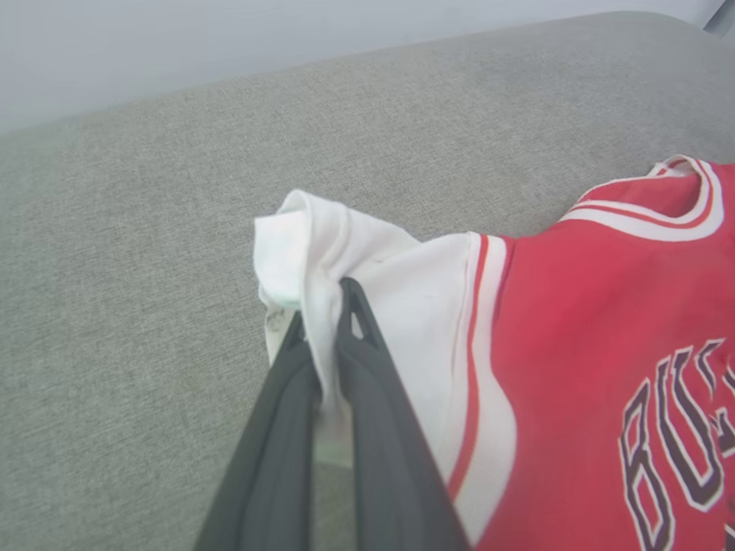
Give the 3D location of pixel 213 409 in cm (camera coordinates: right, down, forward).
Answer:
(-6.4, 5.6, 15.5)

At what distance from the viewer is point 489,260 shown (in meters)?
0.17

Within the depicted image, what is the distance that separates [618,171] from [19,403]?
357mm

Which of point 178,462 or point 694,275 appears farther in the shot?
point 694,275

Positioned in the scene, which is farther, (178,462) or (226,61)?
(226,61)

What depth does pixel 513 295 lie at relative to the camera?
6.38 inches

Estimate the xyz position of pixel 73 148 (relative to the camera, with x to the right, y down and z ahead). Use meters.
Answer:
(-0.195, -0.085, 0.231)

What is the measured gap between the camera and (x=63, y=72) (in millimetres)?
359

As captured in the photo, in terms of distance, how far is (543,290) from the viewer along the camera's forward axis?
0.537 ft

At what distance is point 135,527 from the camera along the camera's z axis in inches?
5.21

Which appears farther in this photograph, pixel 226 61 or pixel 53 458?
pixel 226 61

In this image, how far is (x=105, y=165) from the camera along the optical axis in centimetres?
22.2

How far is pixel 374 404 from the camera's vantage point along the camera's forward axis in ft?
0.23

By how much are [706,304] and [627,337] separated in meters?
0.05

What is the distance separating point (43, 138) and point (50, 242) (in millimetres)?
105

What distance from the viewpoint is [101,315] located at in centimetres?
16.9

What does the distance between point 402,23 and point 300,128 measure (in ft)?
1.18

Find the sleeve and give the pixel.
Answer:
(399, 284)
